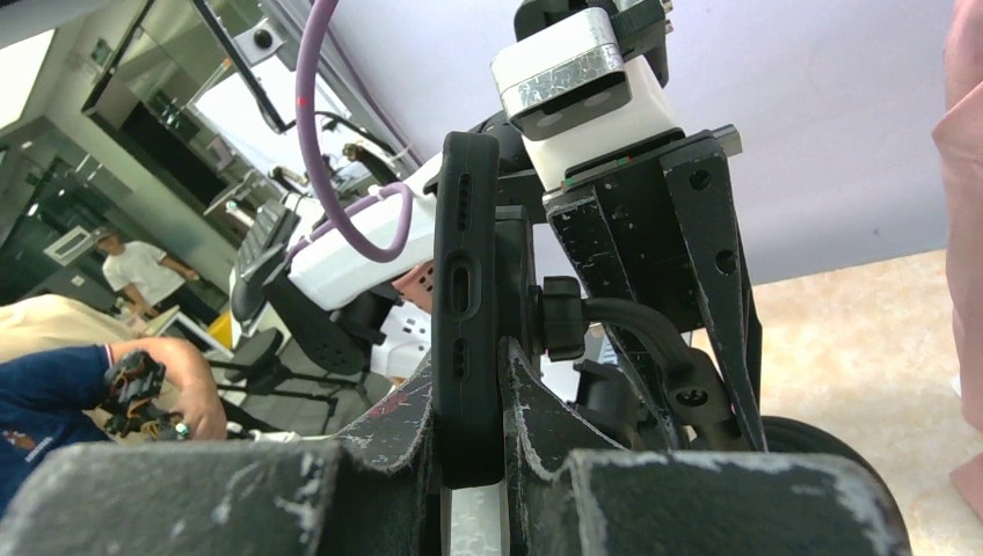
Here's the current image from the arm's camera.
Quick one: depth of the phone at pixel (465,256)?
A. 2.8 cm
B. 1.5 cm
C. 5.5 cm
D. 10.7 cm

D

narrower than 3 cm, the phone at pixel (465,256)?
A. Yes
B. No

A

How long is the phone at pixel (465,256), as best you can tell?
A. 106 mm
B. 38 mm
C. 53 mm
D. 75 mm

D

